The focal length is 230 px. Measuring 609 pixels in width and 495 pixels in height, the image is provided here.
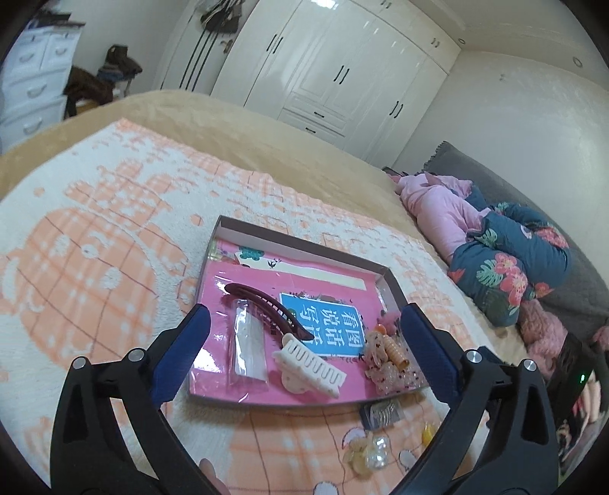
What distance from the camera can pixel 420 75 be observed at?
2.072 metres

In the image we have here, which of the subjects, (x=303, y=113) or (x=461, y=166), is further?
(x=303, y=113)

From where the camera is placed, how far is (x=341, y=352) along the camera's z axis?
262mm

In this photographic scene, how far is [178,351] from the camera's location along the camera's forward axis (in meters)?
0.073

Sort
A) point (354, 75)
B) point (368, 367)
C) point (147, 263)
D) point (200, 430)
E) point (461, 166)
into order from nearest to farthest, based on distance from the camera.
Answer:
point (200, 430), point (147, 263), point (368, 367), point (461, 166), point (354, 75)

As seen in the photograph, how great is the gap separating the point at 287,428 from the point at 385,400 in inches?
4.43

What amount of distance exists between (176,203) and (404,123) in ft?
9.753

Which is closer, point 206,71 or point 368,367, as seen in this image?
point 368,367

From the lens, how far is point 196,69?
6.931 ft

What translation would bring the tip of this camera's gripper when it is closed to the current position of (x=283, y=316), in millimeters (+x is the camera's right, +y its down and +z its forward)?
(-21, 43, 105)

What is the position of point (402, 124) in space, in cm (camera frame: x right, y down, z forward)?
(123.0, -148.1, 248.9)

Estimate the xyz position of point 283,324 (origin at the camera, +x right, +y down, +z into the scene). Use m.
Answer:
(-0.021, 0.083, 0.230)

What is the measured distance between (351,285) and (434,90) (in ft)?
10.342

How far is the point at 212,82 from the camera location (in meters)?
2.251

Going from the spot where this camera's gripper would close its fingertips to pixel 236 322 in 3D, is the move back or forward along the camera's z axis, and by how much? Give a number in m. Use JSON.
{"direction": "forward", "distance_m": 0.077}

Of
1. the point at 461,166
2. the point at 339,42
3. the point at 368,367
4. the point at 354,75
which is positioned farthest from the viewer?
the point at 354,75

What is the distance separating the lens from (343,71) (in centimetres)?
203.6

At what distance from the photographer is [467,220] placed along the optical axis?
2.606ft

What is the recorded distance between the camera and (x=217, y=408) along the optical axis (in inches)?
6.01

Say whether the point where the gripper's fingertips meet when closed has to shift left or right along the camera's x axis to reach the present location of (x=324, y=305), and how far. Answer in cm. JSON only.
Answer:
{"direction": "right", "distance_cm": 2.7}

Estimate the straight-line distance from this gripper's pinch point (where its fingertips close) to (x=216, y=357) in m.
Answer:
0.125

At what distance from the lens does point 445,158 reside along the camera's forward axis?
1.815 metres

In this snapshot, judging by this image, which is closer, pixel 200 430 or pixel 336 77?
pixel 200 430

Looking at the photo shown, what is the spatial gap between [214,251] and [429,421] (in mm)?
379

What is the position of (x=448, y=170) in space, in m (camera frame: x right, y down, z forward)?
(1.274, -0.640, 1.727)

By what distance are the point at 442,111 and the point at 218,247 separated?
9.872 ft

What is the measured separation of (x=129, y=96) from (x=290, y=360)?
3.603 feet
